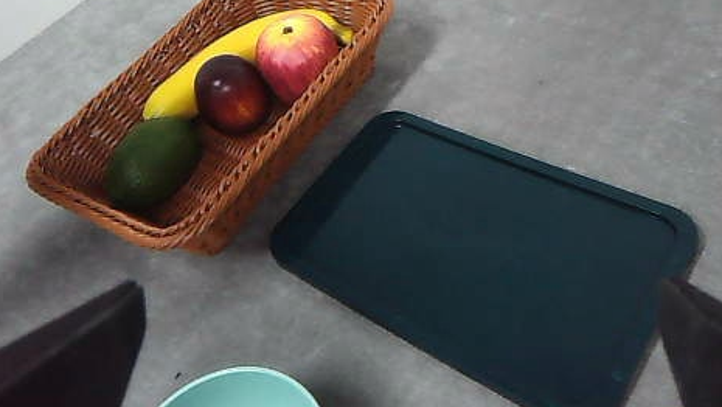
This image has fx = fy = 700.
To crop the red-orange apple-like fruit at [297, 45] out of this picture while leaving the avocado at [156, 159] in, which edge, left or right, should the crop come from?
1) left
2) right
2
If things can only be pushed leftward in the camera's view, which of the avocado at [156, 159] or the red-orange apple-like fruit at [297, 45] should be pushed to widen the gap between them?
1) the avocado
2) the red-orange apple-like fruit
1
If a camera's view just spans the dark tray at [514, 266], would the red-orange apple-like fruit at [297, 45] at that same distance fit inside it too?
1) no
2) yes
2
